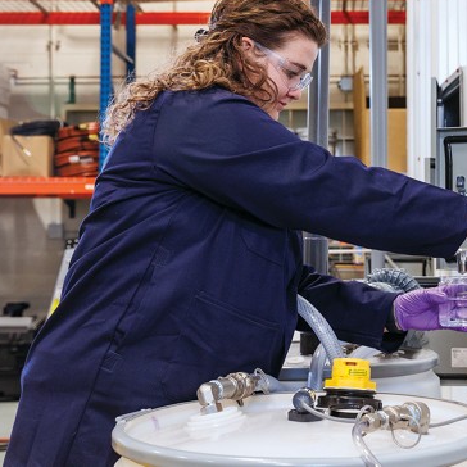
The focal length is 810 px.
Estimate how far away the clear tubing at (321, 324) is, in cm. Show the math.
Edges: (298, 294), (339, 357)
Physical span ≈ 14.7 cm
Apparent span = √((339 − 298)² + (357 − 294)²) = 75 px
Depth = focal length × physical span ÷ apparent span = 810 × 14.7 ÷ 75 = 158.8 cm
